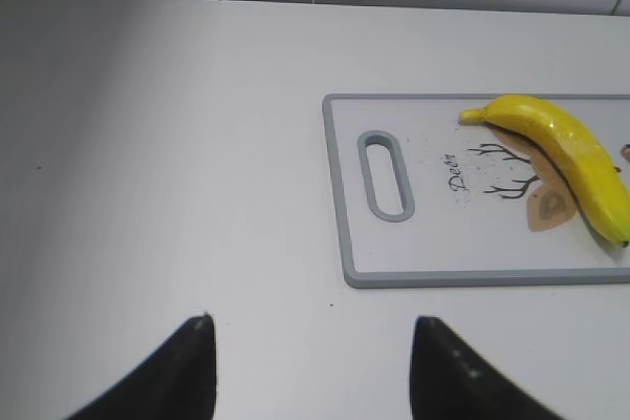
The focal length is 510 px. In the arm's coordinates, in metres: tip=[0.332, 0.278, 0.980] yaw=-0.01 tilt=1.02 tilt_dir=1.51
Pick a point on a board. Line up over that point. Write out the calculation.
Board: at (438, 279)
Where the gripper would land: below the picture
Gap right in the picture ≈ 0.116 m
Gap up in the picture ≈ 0.158 m
Picture right, in the arm's axes = (cos(yaw), sin(yaw)) = (cos(-0.01), sin(-0.01)) = (1.000, -0.010)
Picture up, in the arm's axes = (-sin(yaw), cos(yaw)) = (0.010, 1.000)
Move = gap right * picture right + gap up * picture up = 0.116 * (1.000, -0.010) + 0.158 * (0.010, 1.000) = (0.118, 0.157) m
New position = tip + move = (0.332, 0.278) + (0.118, 0.157) = (0.450, 0.435) m
Distance to move = sqrt(0.118^2 + 0.157^2) = 0.196 m
Already lined up (within 0.02 m)? 0.196 >= 0.02, so no
